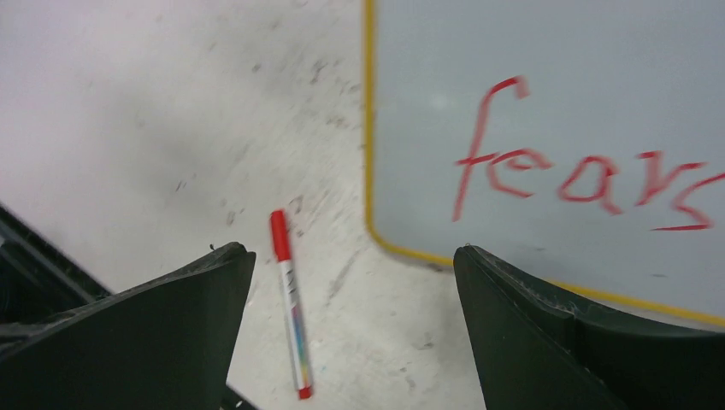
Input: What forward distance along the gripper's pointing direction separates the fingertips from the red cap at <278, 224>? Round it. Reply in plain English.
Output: Along the gripper's pointing direction, the red cap at <278, 224> lies ahead of the fingertips by 10cm.
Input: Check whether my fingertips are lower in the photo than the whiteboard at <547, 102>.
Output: Yes.
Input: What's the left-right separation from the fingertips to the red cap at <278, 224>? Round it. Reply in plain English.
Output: The sideways correction needed to align the end effector with the red cap at <278, 224> is 6cm left.
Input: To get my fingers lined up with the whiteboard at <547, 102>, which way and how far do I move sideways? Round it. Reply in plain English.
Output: To line the gripper up with the whiteboard at <547, 102>, it needs to move 9cm right.
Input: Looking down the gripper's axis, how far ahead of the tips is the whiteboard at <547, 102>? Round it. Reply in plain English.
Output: The remaining forward travel before the fingers are even with the whiteboard at <547, 102> is 6cm.
